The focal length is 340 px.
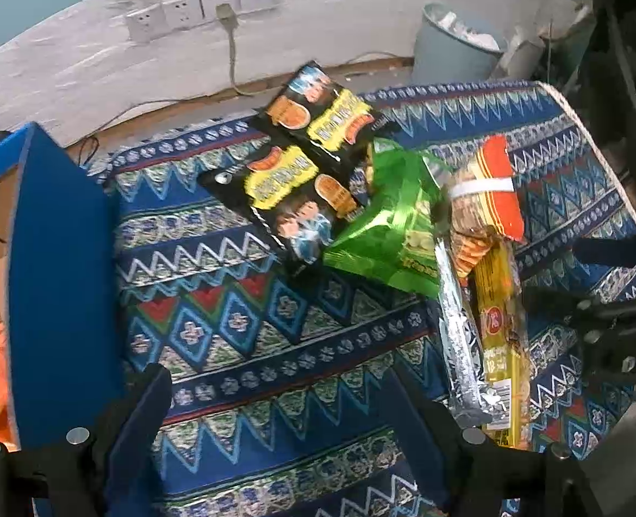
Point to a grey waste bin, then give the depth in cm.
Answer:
(456, 42), 61.4 cm

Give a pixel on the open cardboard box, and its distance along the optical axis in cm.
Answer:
[58, 260], 14.5 cm

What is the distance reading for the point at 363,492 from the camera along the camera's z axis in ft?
0.59

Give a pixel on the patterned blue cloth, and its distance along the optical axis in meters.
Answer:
(276,325), 0.228 meters

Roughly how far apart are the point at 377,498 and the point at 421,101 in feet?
1.18

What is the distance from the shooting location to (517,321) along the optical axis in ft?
0.67

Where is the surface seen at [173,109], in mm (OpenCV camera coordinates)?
(-377, -412, 781)

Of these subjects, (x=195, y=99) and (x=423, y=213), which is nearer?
(x=423, y=213)

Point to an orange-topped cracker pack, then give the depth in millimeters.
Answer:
(488,195), 198 millimeters

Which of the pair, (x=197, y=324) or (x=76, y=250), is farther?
(x=197, y=324)

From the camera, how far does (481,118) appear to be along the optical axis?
13.07 inches

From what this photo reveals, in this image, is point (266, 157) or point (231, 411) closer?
point (231, 411)

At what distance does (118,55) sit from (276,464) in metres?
0.84

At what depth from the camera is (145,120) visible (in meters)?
0.77

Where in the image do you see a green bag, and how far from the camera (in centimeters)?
(391, 222), 21.4 centimeters

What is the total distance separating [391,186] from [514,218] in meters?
0.09

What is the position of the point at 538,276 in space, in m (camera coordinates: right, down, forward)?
(0.217, 0.014, 0.273)

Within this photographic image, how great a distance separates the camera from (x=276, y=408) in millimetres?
202

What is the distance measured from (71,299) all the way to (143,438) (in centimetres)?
11.9

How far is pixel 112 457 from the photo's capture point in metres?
0.06

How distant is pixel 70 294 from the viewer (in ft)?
0.49

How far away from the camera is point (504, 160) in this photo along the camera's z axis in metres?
0.20
